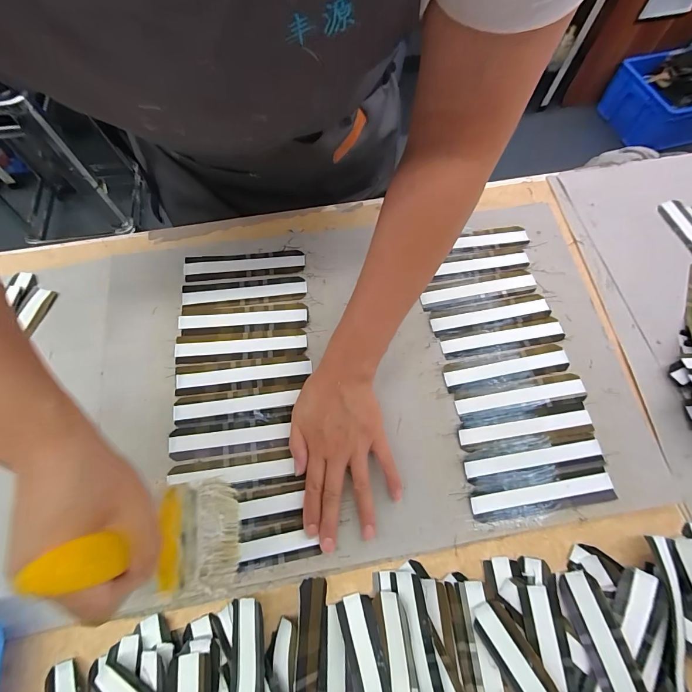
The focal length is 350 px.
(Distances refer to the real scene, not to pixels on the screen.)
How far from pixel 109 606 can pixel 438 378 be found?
318 millimetres

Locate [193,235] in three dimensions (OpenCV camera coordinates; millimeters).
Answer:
(-193, -139, 435)

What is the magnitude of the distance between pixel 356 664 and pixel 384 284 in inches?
12.07

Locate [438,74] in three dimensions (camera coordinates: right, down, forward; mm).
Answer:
(60, -175, 222)

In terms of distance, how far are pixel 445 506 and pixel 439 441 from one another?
0.06m

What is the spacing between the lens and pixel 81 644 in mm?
287

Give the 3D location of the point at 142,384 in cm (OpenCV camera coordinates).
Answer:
(-21.5, 4.1, 36.5)

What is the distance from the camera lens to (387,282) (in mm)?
290

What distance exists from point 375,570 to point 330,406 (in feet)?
0.50

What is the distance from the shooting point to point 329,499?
32.0 cm

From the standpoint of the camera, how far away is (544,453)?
352mm

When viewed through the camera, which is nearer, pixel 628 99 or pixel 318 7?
pixel 318 7

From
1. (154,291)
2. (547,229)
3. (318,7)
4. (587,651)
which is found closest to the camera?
(318,7)

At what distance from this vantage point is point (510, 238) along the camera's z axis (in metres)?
0.44

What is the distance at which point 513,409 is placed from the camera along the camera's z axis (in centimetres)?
36.6

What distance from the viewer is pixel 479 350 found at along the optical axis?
0.39m

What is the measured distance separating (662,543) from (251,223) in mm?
539

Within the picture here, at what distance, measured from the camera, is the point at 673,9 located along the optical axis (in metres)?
1.26

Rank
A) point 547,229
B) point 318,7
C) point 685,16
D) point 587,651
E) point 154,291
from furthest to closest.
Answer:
1. point 685,16
2. point 547,229
3. point 154,291
4. point 587,651
5. point 318,7

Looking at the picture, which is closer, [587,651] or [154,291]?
[587,651]

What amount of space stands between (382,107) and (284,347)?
1.137 feet

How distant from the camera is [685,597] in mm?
296

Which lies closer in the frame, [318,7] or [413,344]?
[318,7]
